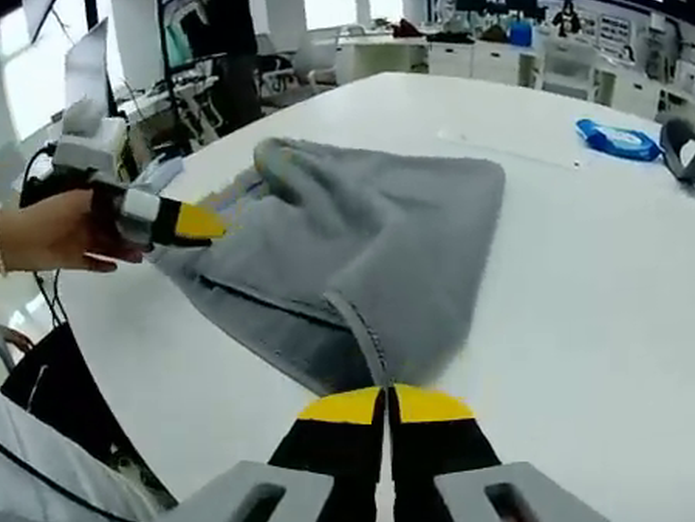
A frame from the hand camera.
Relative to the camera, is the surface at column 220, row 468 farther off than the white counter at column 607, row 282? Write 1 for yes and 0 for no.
0
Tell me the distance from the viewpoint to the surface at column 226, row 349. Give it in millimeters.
240 millimeters
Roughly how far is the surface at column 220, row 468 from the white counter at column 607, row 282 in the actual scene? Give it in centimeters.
34.4 centimeters
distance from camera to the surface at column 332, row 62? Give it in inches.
89.1 inches
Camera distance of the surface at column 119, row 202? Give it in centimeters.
22.0 centimeters
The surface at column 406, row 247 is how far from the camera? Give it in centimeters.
27.4 centimeters
